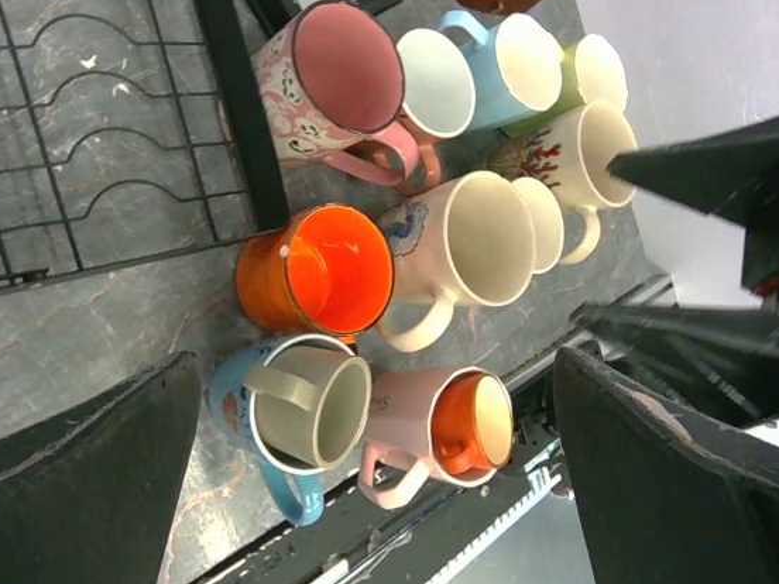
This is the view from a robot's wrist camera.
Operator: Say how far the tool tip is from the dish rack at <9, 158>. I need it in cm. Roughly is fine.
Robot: 31 centimeters.
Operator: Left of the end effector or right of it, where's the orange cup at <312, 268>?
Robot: Left.
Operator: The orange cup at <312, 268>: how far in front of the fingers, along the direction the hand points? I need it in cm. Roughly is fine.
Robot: 22 centimeters.
